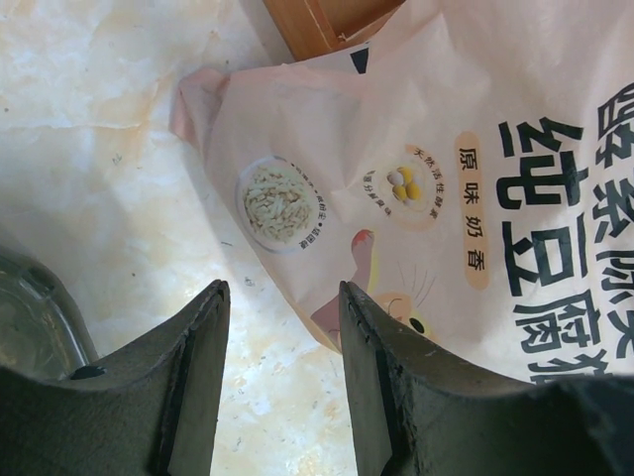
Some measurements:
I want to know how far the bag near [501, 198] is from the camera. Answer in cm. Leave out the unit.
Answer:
14.3
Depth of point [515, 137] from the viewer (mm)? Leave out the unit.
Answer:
132
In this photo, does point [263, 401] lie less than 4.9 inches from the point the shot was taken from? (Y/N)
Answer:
N.
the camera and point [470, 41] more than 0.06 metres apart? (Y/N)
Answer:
Y.
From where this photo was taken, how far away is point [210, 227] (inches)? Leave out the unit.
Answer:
10.5
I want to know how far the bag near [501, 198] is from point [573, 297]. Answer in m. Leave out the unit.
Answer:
0.042
